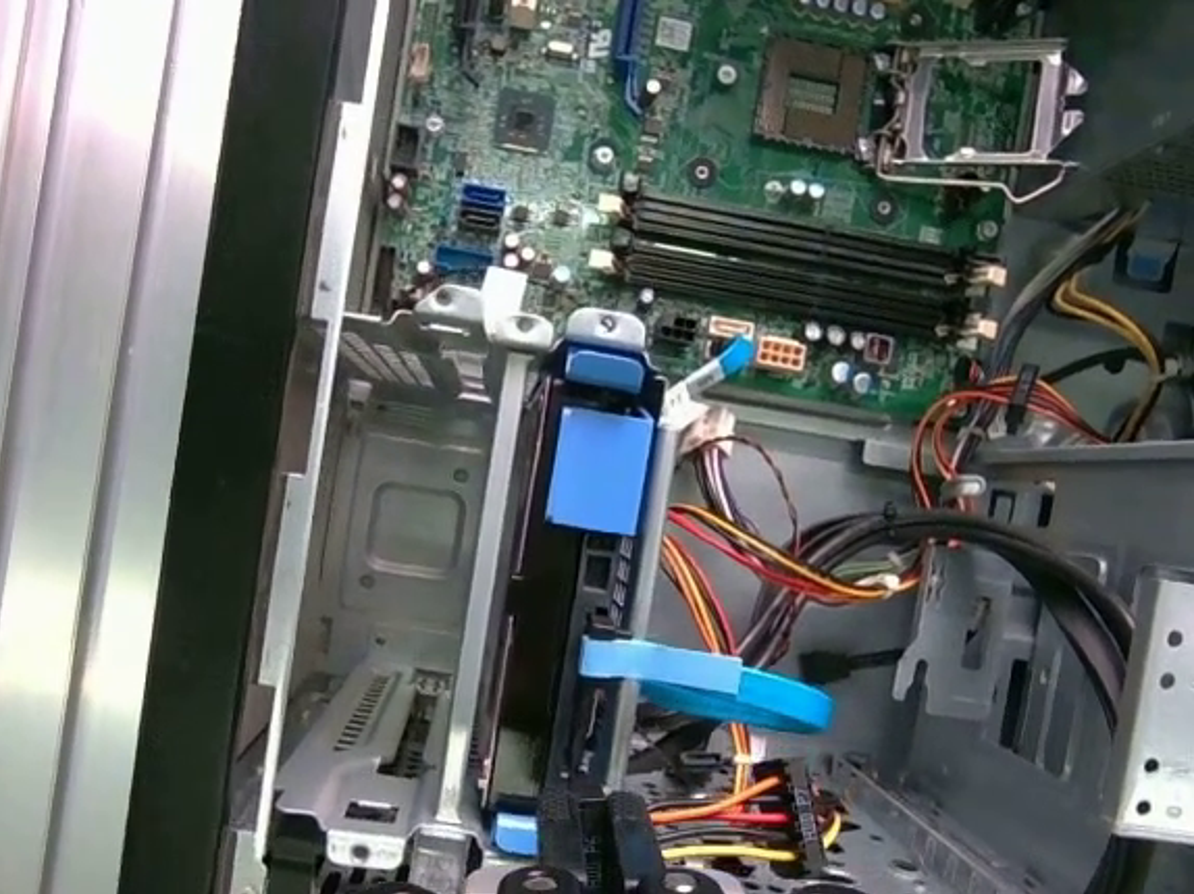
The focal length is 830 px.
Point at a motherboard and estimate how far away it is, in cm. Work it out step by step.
Location: (662, 156)
Endpoints: (391, 143), (1002, 217)
Size in the image = sqrt((1002 - 391)**2 + (217 - 143)**2) = 615 px
True size ~ 24.5 cm
Distance from the camera = focal length * true size / size in the image = 830 * 24.5 / 615 = 33.1 cm
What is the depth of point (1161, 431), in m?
0.346
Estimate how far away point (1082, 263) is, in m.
0.315
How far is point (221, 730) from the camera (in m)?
0.164
